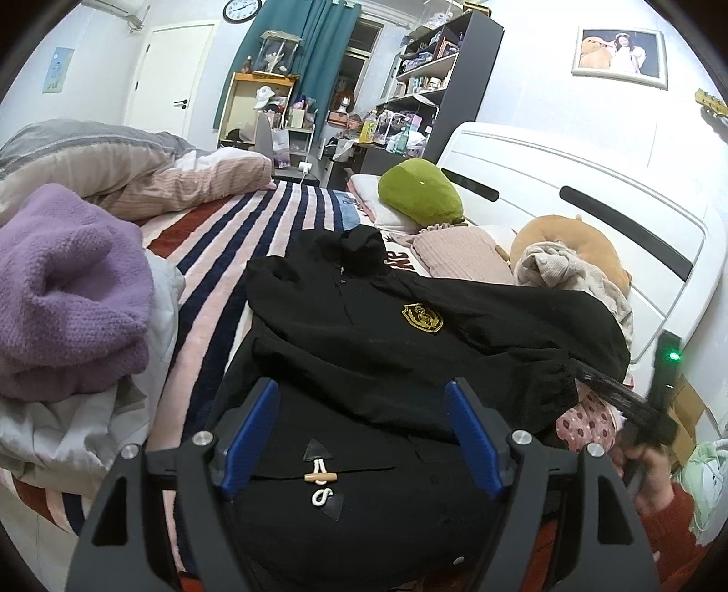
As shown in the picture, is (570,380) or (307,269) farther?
(307,269)

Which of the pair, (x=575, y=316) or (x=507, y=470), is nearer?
(x=507, y=470)

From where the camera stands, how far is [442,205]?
0.91m

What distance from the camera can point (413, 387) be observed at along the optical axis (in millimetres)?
353

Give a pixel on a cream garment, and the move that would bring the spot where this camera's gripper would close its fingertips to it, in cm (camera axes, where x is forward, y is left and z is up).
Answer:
[560, 269], offset (34.1, -41.3, 11.4)

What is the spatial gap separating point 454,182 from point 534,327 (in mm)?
1128

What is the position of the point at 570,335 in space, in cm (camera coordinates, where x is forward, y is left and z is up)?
(42.8, -40.2, -5.4)

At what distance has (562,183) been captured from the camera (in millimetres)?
724

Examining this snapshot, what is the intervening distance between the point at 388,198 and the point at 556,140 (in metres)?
0.75

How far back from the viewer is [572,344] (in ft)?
1.38

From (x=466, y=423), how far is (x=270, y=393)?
0.08 m

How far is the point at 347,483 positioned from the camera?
0.763 feet

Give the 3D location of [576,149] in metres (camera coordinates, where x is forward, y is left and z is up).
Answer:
(0.656, -0.773, 0.572)

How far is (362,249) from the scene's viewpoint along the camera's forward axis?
23.19 inches

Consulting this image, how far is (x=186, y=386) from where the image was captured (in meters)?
0.27

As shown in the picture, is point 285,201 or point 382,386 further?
point 285,201

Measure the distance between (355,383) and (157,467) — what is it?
0.28 metres

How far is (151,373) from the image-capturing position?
0.22m

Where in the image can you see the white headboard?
(592,182)
